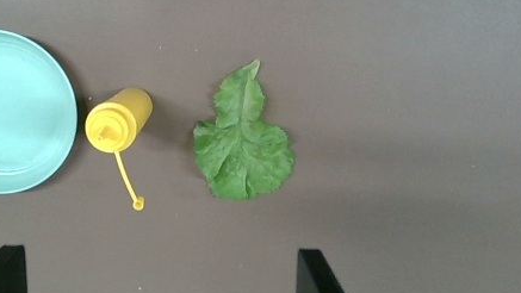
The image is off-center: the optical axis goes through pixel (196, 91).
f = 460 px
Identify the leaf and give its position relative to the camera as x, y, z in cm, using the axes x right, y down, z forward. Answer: (5.9, 7.8, 55.9)
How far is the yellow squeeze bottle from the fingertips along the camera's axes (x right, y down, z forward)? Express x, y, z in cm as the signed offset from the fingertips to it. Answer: (-5.9, -3.4, 24.9)
